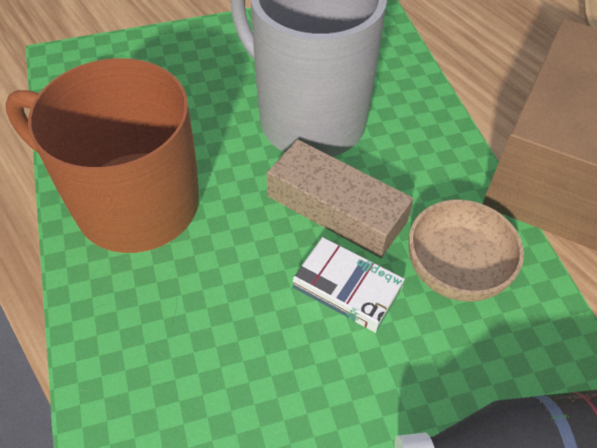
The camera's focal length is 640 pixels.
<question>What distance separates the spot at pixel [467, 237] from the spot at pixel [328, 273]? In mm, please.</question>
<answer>91</answer>
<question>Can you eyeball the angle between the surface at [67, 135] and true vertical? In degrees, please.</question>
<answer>2</answer>
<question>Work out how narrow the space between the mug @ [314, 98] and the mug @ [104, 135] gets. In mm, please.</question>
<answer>54</answer>
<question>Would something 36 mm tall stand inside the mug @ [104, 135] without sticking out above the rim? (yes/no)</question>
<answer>Yes</answer>
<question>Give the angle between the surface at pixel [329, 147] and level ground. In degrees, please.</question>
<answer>88</answer>
